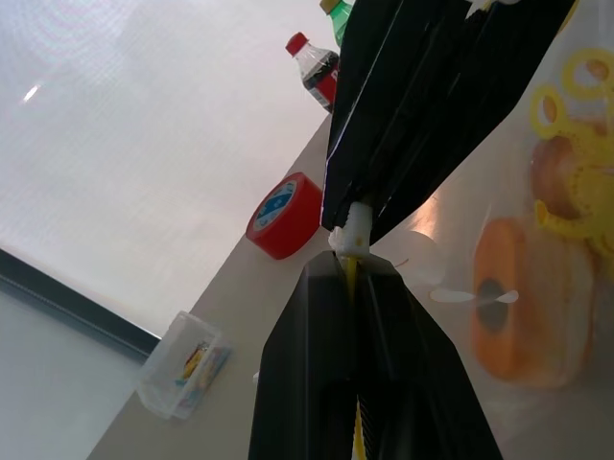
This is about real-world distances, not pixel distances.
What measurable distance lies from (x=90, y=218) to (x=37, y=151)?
0.153 metres

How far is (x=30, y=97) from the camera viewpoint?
695mm

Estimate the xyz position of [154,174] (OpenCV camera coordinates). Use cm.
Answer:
(-32.9, -12.8, 81.3)

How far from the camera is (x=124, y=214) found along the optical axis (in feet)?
2.617

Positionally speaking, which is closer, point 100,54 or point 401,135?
point 401,135

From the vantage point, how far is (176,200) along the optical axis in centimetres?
84.2

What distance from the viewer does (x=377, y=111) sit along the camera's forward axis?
0.237 feet

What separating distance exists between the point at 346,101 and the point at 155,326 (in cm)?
89.1

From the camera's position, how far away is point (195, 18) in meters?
0.809

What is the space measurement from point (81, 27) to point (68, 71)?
88mm

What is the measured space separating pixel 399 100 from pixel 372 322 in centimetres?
4.1

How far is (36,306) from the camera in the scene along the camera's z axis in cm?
73.8

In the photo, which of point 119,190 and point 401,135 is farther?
point 119,190

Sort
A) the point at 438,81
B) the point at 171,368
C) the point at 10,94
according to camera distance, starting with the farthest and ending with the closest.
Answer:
the point at 10,94
the point at 171,368
the point at 438,81

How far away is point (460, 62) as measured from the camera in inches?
2.73

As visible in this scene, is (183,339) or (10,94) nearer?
(183,339)

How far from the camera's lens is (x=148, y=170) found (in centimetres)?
80.6

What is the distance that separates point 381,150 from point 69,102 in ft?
2.749

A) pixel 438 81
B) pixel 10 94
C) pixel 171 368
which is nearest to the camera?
pixel 438 81

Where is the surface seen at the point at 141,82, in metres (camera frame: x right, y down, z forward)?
(-0.344, -0.313, 0.776)

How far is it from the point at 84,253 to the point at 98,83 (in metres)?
0.342

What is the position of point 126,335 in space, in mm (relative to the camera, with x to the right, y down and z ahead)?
(-397, 222, 826)

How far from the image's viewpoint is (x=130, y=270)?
822 millimetres
